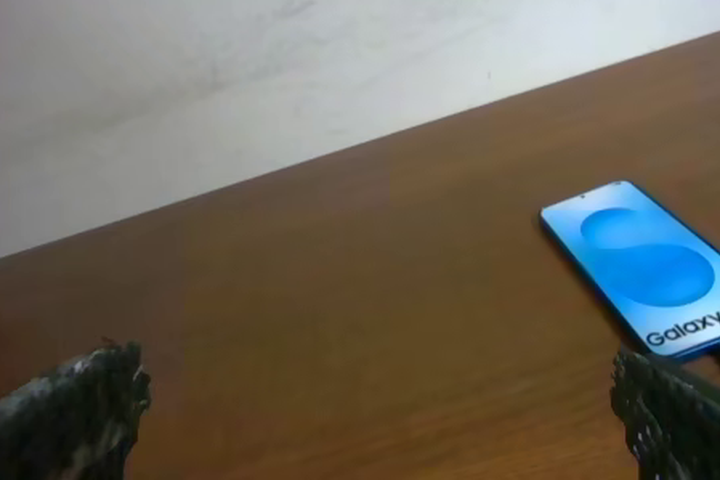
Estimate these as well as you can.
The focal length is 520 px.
Question: How far does the phone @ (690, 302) lie from the point of view of this shot, in millimeters?
Answer: About 292 millimetres.

Question: Is the phone leftwards compared to the claw? True or false?
Answer: False.

